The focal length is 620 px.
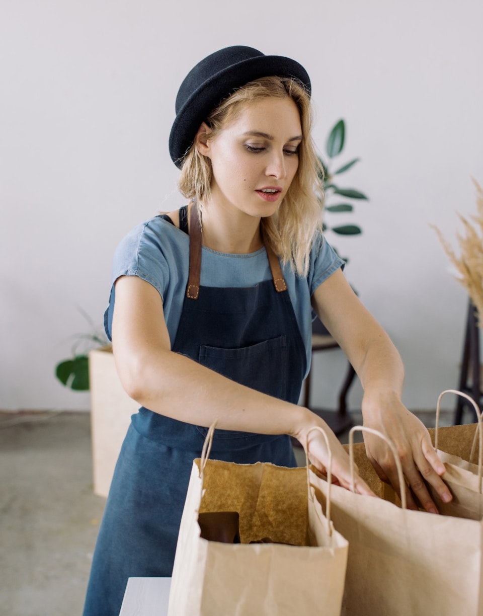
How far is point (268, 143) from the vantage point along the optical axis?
1203 mm

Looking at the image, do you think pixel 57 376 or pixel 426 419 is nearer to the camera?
pixel 57 376

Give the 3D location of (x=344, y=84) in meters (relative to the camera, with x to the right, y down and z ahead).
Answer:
(0.59, -1.27, 3.53)

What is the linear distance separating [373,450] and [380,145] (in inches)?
115

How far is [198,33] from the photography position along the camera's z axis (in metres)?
3.40

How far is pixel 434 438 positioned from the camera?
107cm

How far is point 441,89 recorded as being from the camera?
3.55 meters

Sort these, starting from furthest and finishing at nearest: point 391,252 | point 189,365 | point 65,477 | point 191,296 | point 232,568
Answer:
point 391,252 → point 65,477 → point 191,296 → point 189,365 → point 232,568

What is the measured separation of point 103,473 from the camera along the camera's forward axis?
2.91m

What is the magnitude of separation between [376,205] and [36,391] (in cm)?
234

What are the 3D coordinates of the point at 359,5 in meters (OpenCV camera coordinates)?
(0.65, -1.67, 3.43)

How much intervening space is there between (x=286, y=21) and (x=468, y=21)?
1026 mm

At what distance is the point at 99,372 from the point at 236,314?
1.62 m

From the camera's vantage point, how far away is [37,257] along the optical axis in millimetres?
3590

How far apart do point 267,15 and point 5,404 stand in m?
2.74

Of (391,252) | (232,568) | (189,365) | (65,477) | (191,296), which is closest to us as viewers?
(232,568)

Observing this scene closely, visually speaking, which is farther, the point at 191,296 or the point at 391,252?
the point at 391,252

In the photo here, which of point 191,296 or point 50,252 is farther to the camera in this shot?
point 50,252

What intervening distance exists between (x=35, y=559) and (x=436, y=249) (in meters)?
2.72

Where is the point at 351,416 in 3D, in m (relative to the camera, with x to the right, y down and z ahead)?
(0.69, 0.68, 3.90)

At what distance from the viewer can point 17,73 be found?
11.0 feet

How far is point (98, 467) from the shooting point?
2924mm

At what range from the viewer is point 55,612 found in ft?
7.16
